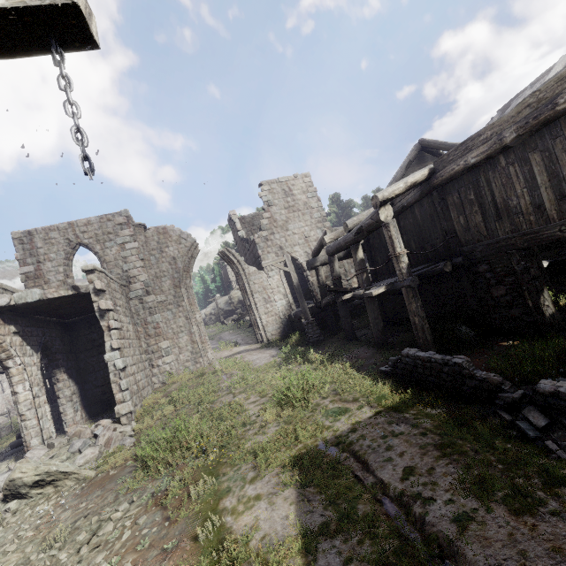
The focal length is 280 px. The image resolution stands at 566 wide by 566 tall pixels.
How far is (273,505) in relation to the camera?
4293mm

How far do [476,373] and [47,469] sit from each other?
1035cm

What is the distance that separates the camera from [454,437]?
14.9 feet

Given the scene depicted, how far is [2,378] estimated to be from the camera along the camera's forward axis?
38531 mm

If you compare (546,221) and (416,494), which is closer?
(416,494)

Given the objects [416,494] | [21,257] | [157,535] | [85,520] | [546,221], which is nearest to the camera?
[416,494]

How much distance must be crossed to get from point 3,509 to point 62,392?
21.4 feet

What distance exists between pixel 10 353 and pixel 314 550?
12.4 metres

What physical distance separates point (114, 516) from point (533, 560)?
6526mm

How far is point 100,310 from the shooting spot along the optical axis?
1163cm

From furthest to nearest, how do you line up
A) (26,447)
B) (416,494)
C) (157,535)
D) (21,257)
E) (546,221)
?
(21,257) → (26,447) → (546,221) → (157,535) → (416,494)

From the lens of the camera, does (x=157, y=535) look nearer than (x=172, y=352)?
Yes

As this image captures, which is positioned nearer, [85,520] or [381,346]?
[85,520]

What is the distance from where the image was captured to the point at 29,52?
1222 mm

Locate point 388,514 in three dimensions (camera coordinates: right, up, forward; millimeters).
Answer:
(1335, -2921, 3574)

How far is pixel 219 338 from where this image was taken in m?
27.8

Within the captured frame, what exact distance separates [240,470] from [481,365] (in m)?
5.99

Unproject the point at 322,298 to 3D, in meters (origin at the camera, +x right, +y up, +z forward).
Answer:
(2.10, -0.83, 15.13)

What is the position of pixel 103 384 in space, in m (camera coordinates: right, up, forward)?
(-9.65, -5.45, 15.24)

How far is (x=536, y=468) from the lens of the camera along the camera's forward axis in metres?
3.38

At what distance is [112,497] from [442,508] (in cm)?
663

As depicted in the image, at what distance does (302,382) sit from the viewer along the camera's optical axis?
8016 millimetres

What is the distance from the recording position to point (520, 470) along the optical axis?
342 centimetres
